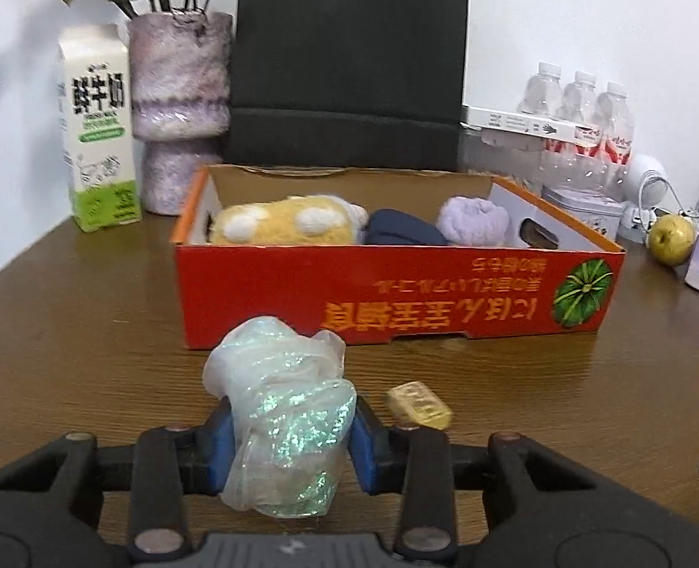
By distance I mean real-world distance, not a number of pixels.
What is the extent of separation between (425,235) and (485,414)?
6.88 inches

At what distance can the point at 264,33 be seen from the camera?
16.94 inches

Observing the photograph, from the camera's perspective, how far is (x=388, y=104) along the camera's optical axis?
0.470m

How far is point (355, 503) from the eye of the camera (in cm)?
18.3

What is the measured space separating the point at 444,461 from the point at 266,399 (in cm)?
5.7

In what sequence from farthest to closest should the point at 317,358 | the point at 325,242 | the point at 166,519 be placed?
1. the point at 325,242
2. the point at 317,358
3. the point at 166,519

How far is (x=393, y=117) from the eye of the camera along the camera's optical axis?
0.477m

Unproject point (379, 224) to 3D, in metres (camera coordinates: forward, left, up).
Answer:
(0.373, -0.025, 0.049)

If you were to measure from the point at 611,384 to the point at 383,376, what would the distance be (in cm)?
16.4

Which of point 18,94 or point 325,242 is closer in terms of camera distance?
point 325,242

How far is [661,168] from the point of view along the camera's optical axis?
56.5 centimetres

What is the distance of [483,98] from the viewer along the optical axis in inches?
22.81

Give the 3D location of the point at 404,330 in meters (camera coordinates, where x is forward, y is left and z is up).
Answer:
(0.297, -0.036, -0.030)

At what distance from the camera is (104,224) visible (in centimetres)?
45.6

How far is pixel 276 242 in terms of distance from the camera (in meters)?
0.297

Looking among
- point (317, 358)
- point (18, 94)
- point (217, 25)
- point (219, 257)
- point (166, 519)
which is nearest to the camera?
point (166, 519)

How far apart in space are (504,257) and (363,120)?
26.2 cm

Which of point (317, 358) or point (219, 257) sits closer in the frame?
point (317, 358)

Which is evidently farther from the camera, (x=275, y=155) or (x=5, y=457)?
(x=275, y=155)

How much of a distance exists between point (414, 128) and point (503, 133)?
103 millimetres

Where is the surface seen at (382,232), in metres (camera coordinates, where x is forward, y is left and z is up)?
(0.354, -0.026, 0.040)

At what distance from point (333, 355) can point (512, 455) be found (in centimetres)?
7.8

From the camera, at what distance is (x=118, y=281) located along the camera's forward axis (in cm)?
34.9
